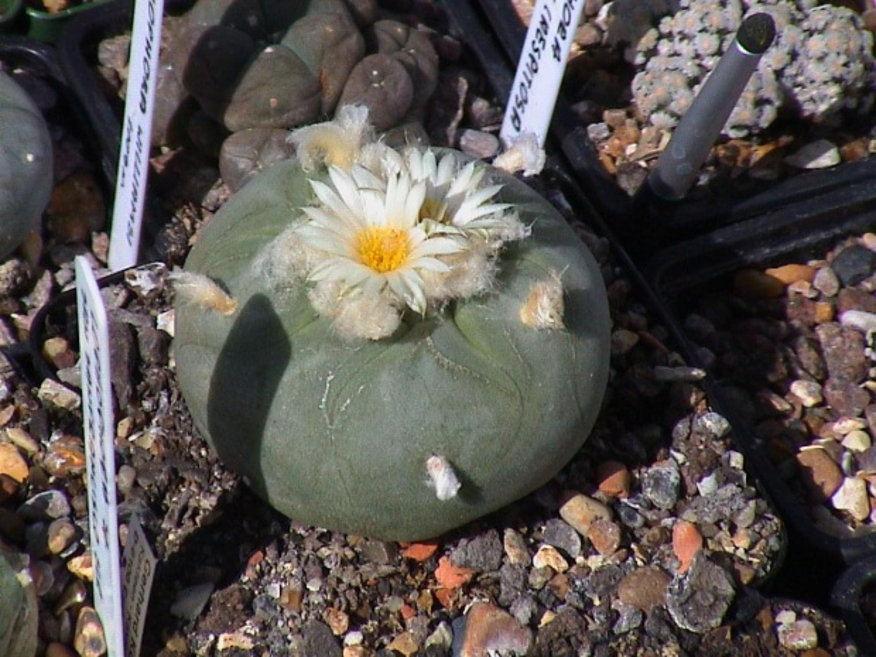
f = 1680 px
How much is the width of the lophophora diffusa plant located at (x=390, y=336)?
7.4 cm

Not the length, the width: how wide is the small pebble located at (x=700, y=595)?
1.2 cm

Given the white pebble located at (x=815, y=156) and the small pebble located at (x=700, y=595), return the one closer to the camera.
the small pebble

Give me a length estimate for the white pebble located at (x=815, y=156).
1.3 cm

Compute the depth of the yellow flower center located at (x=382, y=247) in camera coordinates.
27.9 cm

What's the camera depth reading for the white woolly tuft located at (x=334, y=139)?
29.8 cm

